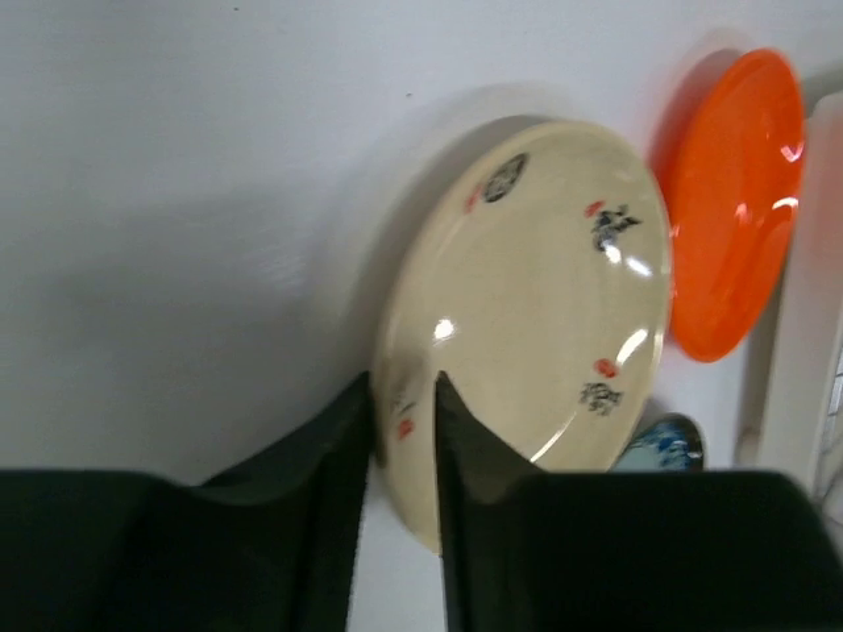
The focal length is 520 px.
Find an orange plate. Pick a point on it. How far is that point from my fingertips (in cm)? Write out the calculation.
Where the fingertips would meet: pixel (400, 378), depth ≈ 14.9 cm
Orange plate: pixel (735, 170), depth ≈ 25.8 cm
Ahead = object depth - fingertip depth = 25.8 - 14.9 = 10.9 cm
Right of the fingertips ≈ 16.4 cm
Down from the fingertips ≈ -9.2 cm
Straight-line distance = √(ahead² + right² + down²) = √(10.9² + 16.4² + (-9.2)²) = 21.7 cm
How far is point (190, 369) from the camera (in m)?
0.117
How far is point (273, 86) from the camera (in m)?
0.114
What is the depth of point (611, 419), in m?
0.223
